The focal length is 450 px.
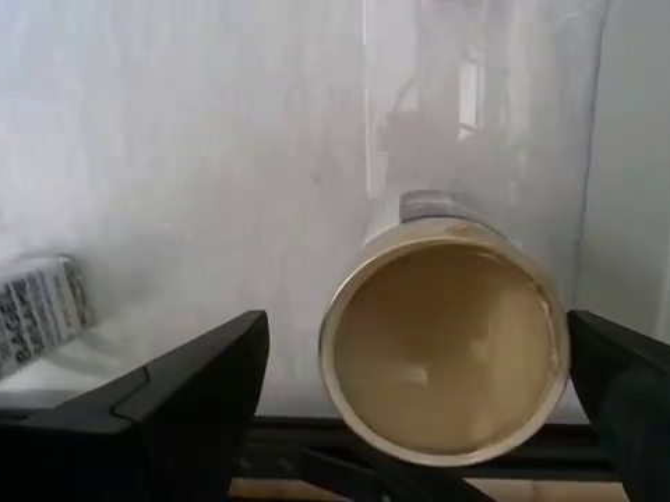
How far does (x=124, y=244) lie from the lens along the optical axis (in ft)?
0.788

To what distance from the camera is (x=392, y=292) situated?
0.110 meters

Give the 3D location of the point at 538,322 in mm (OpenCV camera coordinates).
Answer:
(49, 17, 105)

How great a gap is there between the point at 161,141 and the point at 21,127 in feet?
0.228

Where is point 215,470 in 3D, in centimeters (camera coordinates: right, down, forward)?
(-2.1, 3.9, 8.1)

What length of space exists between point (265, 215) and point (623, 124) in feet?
0.557

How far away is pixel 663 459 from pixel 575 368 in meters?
0.027

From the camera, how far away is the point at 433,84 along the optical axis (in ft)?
0.654

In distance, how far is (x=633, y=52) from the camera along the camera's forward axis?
18.1cm

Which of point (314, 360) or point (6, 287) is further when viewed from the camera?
point (314, 360)

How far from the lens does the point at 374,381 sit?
114mm

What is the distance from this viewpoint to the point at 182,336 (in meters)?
0.248

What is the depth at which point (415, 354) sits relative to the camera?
0.370 ft

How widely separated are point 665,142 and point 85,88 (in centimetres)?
26.7

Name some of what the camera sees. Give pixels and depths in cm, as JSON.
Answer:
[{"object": "tan-lidded jar", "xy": [443, 349], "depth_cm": 11.2}]

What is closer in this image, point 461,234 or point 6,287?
point 461,234

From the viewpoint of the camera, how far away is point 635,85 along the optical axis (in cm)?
18.4

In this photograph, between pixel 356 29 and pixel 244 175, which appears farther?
pixel 244 175
